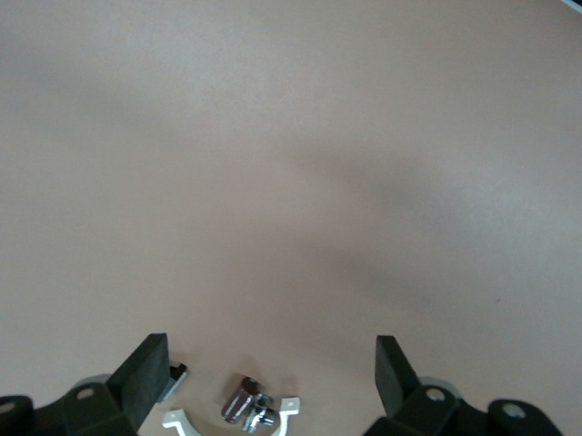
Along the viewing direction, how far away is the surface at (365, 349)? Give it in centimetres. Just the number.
48.5
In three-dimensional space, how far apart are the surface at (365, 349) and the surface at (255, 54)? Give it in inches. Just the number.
15.7
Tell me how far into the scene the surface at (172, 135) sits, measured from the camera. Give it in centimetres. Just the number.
41.4
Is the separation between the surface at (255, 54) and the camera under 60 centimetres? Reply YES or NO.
YES
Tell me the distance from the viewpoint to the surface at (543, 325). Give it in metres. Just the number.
0.467
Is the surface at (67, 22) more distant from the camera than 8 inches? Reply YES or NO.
YES
